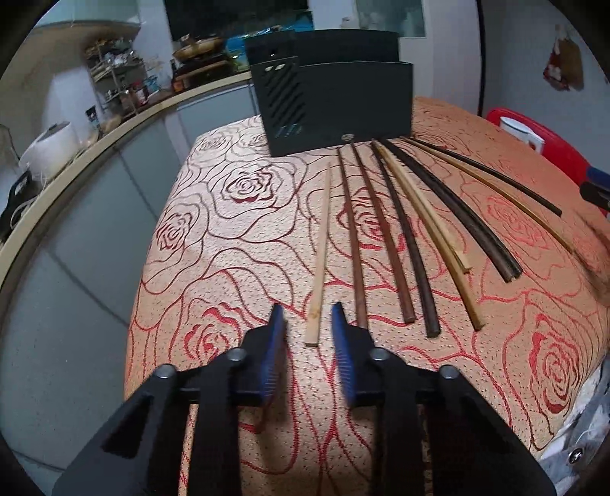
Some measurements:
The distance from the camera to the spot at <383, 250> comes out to 15.9cm.
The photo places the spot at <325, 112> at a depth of 25.2cm.
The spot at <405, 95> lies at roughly 24.1cm from the camera.
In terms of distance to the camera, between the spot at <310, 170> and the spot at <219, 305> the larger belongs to the spot at <310, 170>.
